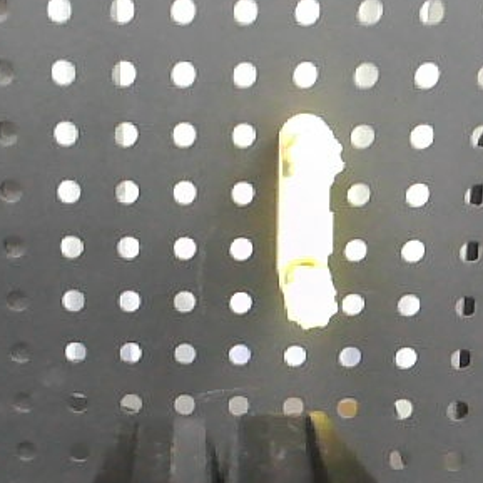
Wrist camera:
**The thin pale toggle width?**
About 0.016 meters.

**Can u tell how long the thin pale toggle is**
About 0.057 meters.

**Tell me how far into the scene the thin pale toggle sits, measured from the camera.**
About 0.214 meters.

